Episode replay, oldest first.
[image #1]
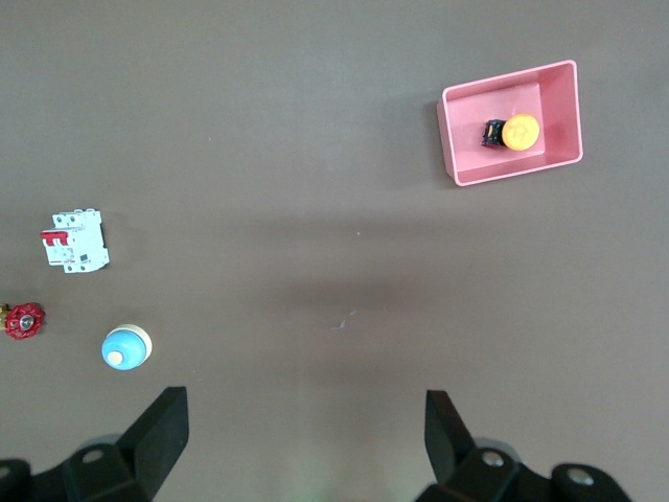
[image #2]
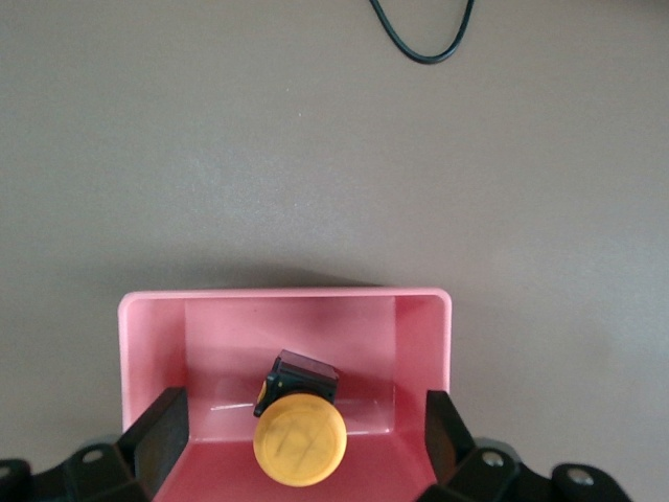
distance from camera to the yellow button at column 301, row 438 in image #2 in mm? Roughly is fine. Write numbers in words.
One hundred sixty-six millimetres
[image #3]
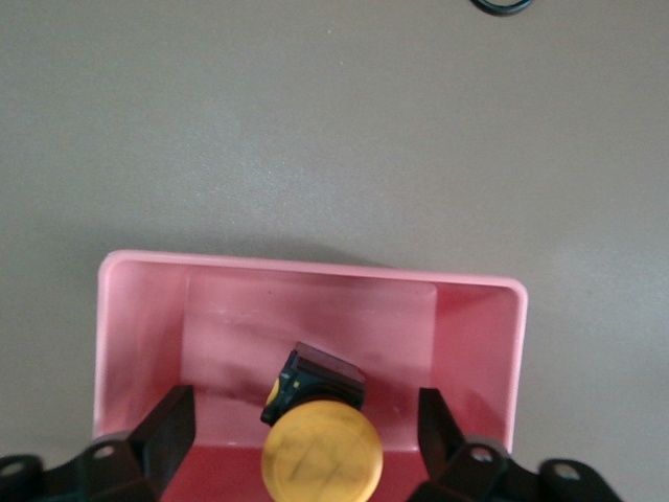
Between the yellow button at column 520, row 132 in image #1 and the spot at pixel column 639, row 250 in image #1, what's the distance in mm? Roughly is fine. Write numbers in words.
Two hundred seventy millimetres
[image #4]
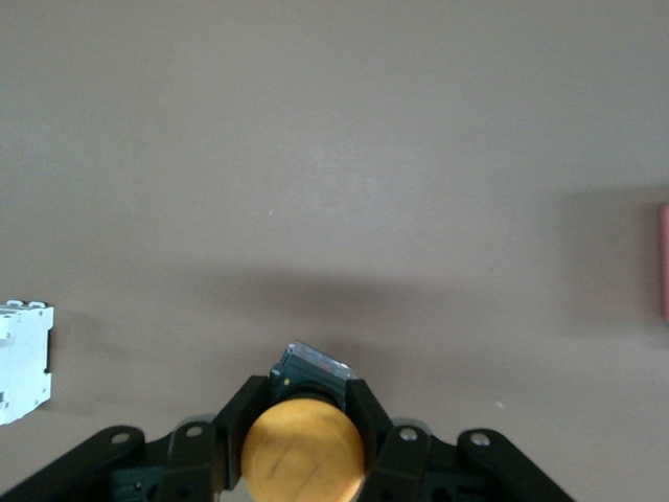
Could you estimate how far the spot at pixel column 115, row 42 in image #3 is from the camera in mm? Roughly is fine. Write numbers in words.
One hundred ninety-two millimetres
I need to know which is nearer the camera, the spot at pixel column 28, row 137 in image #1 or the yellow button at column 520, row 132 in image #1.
The yellow button at column 520, row 132 in image #1
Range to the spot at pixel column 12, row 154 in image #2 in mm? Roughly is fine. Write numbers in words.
Two hundred twenty-seven millimetres
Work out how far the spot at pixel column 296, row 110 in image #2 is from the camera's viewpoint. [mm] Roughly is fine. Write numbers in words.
Two hundred forty-three millimetres
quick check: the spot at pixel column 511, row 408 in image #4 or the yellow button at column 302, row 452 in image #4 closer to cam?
The yellow button at column 302, row 452 in image #4
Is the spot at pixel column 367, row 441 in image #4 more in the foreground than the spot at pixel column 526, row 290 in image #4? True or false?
True
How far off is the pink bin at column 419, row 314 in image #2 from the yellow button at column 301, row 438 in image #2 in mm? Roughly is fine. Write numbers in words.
Eighty-seven millimetres
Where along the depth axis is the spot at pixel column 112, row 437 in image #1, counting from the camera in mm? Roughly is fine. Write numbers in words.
Six hundred thirty-four millimetres
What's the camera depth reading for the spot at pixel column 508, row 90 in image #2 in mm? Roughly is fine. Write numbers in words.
Two hundred fifty-seven millimetres
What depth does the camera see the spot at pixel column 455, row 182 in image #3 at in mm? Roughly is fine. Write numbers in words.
Two hundred ten millimetres
